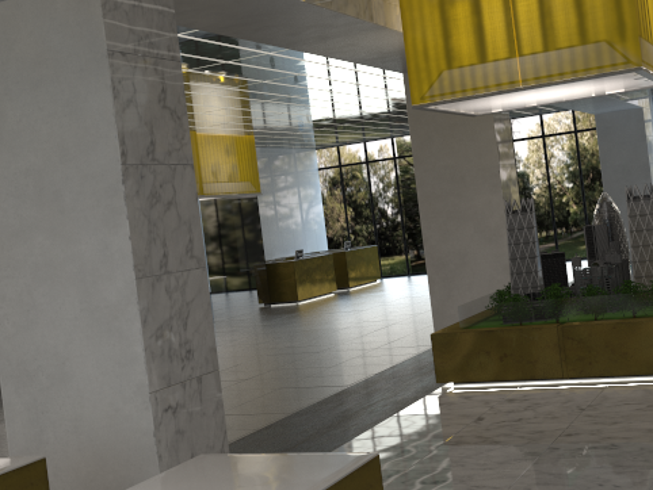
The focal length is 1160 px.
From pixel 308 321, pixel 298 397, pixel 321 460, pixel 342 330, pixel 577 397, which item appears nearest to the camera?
pixel 321 460

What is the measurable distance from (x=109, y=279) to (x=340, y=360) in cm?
1275

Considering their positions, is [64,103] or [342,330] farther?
[342,330]

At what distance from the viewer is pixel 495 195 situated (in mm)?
22789

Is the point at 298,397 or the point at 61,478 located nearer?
the point at 61,478

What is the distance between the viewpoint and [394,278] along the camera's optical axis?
4966cm

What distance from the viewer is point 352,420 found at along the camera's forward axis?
15644 millimetres

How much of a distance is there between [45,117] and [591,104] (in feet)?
101

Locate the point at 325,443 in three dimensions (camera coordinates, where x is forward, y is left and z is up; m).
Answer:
(14.18, 0.05, -2.40)

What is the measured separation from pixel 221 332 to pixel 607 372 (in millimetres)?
16469

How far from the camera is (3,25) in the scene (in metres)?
10.2

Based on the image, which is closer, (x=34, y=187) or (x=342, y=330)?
(x=34, y=187)

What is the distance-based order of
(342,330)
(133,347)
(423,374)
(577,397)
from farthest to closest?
(342,330) > (423,374) > (577,397) > (133,347)

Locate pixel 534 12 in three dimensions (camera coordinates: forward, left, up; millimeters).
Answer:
(16448, -2743, 3144)

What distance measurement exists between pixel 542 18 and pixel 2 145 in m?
8.69

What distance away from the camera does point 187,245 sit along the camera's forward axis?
10.9 meters

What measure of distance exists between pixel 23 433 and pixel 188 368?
166 cm

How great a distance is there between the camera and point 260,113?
3236 cm

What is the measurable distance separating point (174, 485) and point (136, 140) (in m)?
4.01

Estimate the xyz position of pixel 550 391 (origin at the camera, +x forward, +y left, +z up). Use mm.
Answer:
(16477, -2954, -2002)

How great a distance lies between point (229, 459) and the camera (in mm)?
7719

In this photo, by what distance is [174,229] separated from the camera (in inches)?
419

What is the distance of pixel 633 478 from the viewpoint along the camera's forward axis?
36.6ft
